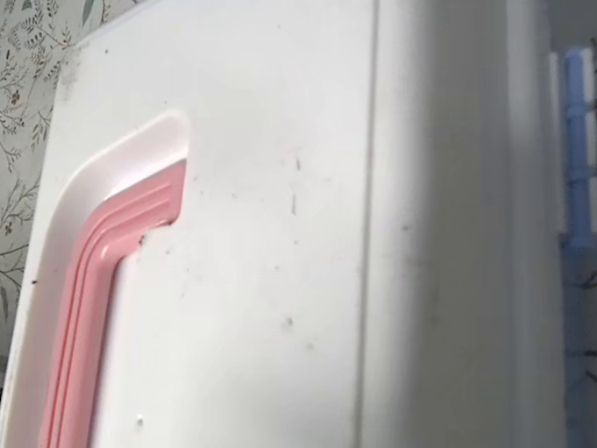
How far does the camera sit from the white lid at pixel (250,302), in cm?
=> 12.4cm
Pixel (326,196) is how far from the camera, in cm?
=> 12.1cm
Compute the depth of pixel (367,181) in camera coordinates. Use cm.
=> 11.7cm
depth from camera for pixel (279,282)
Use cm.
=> 12.1cm
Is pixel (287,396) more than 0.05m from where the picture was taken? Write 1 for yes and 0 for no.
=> 1
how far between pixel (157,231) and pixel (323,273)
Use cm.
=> 5.4cm
